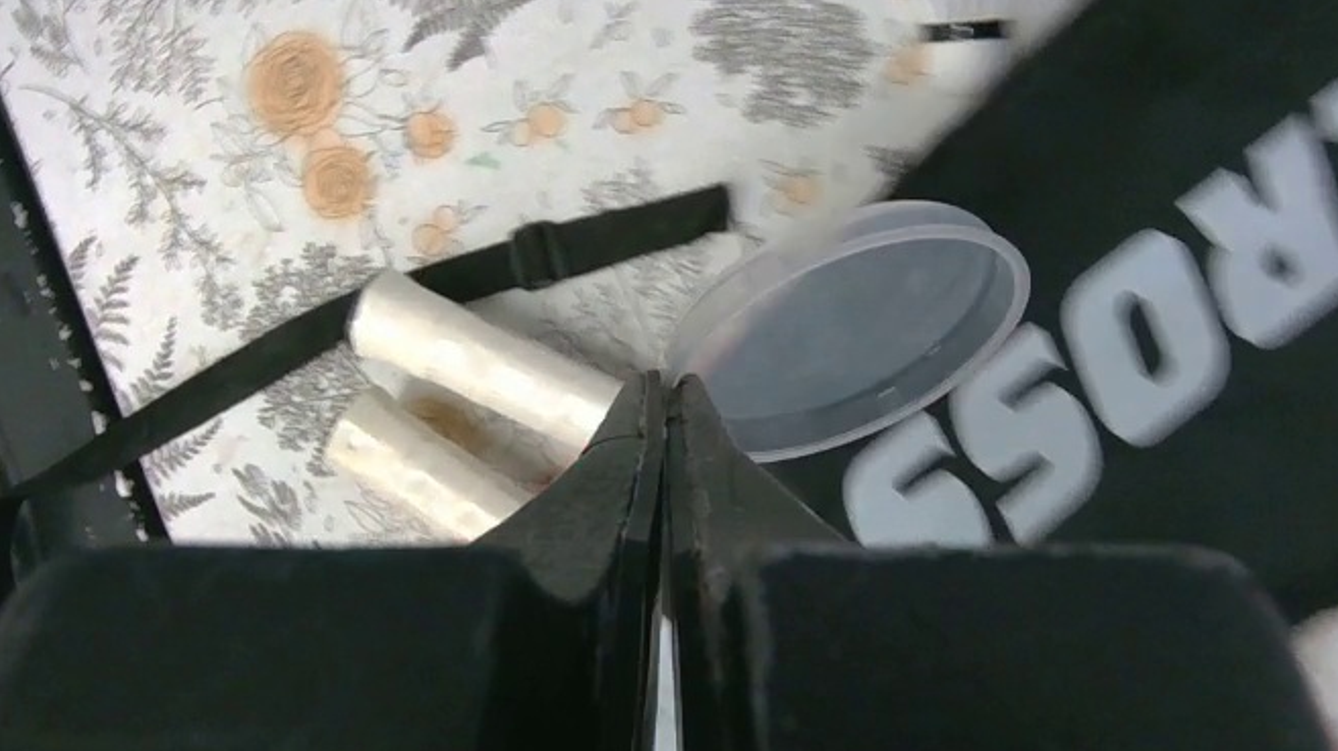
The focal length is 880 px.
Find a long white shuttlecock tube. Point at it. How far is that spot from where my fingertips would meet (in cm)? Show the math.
Where the fingertips would meet: pixel (667, 391), depth ~ 14.9 cm
Long white shuttlecock tube: pixel (392, 450), depth ~ 28.4 cm
Forward = object depth - fingertip depth = 28.4 - 14.9 = 13.5 cm
Right of the fingertips ~ -9.0 cm
Down from the fingertips ~ 3.6 cm
Straight-line distance = sqrt(forward**2 + right**2 + down**2) = sqrt(13.5**2 + (-9.0)**2 + 3.6**2) = 16.6 cm
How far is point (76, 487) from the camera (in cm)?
33.4
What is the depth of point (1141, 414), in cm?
26.2
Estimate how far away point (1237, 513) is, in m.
0.259
